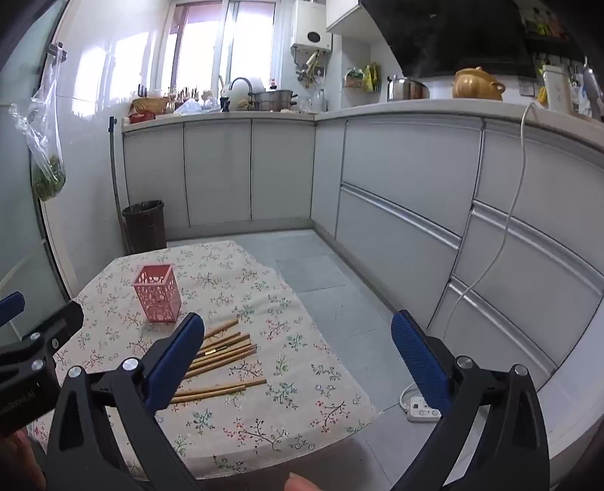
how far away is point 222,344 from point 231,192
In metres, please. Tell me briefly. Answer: distance from point 231,192 to point 222,344 is roughly 1.162 m
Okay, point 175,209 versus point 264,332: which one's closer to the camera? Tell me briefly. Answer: Comparing point 175,209 and point 264,332, the smaller distance from the camera belongs to point 264,332.
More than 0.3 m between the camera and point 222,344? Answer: yep
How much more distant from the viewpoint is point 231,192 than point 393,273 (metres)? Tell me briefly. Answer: The range offset of point 231,192 beyond point 393,273 is 0.550 m.
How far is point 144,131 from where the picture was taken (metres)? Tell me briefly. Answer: The z-distance from the camera to point 144,131 is 1.021 m.
